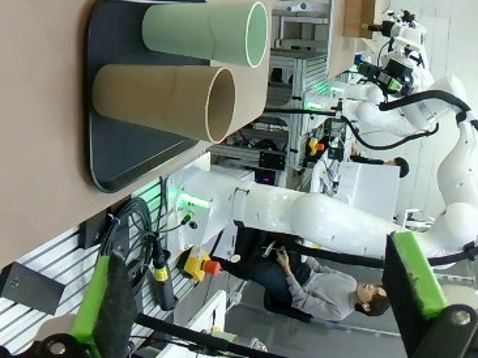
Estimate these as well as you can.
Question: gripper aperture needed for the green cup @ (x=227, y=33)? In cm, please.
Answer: I'd put it at 7.0 cm.

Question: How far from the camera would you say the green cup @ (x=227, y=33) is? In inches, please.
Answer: I'd say 22.9 in.

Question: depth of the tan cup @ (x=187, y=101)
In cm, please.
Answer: About 49.8 cm.

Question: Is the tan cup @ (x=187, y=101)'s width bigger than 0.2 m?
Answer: no

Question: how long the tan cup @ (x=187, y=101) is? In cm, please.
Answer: 17.1 cm end to end.

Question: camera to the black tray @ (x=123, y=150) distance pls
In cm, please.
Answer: Maybe 64.0 cm.

